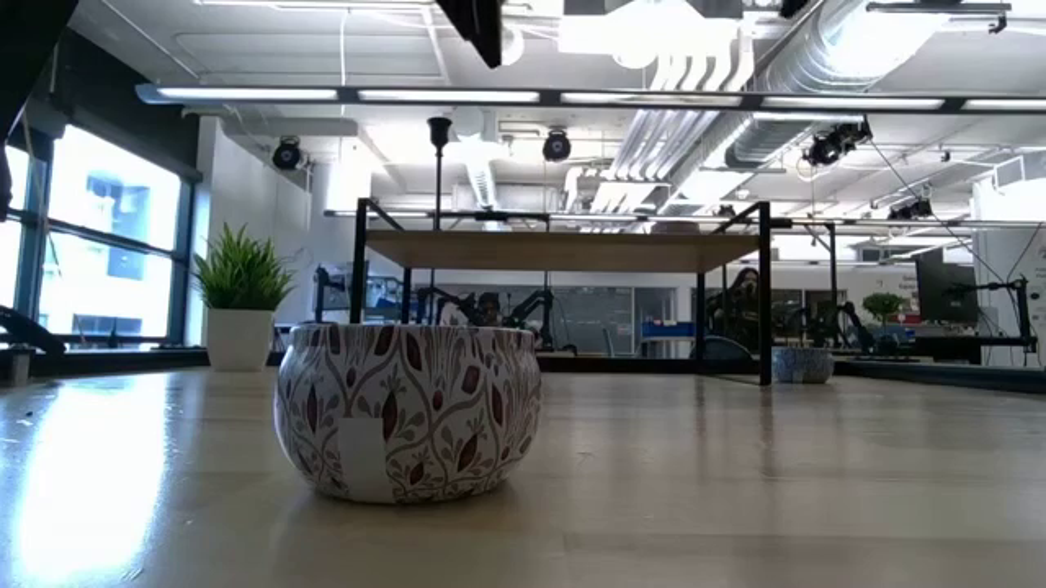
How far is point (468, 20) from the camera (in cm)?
36.7
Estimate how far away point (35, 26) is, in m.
0.384
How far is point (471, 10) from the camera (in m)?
0.365
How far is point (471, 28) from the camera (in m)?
0.369
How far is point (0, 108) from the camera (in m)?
0.384
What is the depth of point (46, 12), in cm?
38.7
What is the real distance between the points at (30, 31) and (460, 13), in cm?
31.1
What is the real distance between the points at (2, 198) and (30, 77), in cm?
9.2
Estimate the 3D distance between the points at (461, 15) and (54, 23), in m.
0.307
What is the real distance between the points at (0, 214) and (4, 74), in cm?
10.1
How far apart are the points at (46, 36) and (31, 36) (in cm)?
1.0
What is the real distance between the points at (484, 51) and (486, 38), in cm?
1.0
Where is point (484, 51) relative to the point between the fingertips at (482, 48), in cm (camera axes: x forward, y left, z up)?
2.9, 0.1, 1.1
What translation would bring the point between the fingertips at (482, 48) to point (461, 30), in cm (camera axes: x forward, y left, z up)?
-3.2, 1.2, -0.2
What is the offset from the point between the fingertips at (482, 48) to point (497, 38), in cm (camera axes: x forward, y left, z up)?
2.6, -1.0, 2.0
